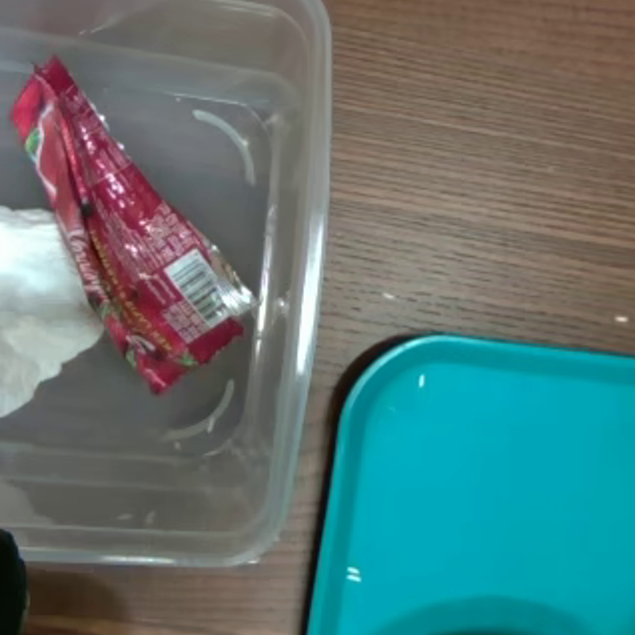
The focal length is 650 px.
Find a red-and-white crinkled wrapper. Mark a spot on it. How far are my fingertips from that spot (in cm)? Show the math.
Where the fingertips would meet: at (329, 566), depth ≈ 9.5 cm
Red-and-white crinkled wrapper: at (170, 298), depth ≈ 27.9 cm
Forward = object depth − fingertip depth = 27.9 − 9.5 = 18.4 cm
Right of the fingertips ≈ -7.0 cm
Down from the fingertips ≈ -5.0 cm
Straight-line distance = √(forward² + right² + down²) = √(18.4² + (-7.0)² + (-5.0)²) = 20.3 cm
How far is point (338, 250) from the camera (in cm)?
30.6
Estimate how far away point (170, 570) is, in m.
0.303
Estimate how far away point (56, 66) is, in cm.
25.8
